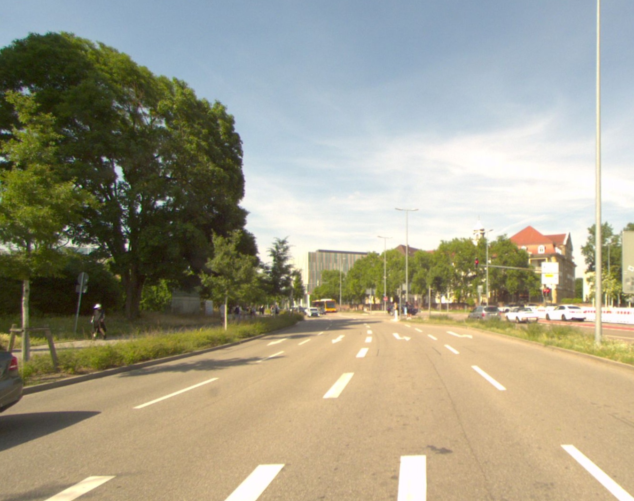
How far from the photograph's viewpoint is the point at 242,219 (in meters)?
34.6

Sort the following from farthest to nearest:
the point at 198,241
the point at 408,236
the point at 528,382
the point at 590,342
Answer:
the point at 408,236
the point at 198,241
the point at 590,342
the point at 528,382

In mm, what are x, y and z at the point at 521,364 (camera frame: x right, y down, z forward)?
(5442, 2982, 10271)

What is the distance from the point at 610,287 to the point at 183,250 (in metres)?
40.2

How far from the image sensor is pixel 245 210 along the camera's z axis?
34647 millimetres

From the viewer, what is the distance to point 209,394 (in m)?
9.07

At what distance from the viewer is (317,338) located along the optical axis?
23.2 meters

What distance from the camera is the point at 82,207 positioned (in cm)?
1241

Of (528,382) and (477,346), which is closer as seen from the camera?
(528,382)

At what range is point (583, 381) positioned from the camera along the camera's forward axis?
740 cm

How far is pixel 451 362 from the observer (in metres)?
11.5

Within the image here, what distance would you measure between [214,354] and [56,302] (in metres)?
26.8

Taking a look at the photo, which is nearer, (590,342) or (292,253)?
(590,342)

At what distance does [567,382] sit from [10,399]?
9008mm

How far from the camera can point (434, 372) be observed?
986cm

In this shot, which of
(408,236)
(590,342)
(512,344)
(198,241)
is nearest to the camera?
(590,342)

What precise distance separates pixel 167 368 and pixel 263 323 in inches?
531

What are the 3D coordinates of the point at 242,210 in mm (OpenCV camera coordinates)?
(-4985, -2720, 34333)

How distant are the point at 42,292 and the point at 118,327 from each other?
15.0 m

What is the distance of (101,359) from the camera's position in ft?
40.5

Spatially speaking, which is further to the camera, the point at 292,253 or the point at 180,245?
the point at 292,253

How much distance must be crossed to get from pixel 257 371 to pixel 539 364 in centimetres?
761

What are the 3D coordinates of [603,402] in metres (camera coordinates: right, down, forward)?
(4.55, 2.39, 5.78)
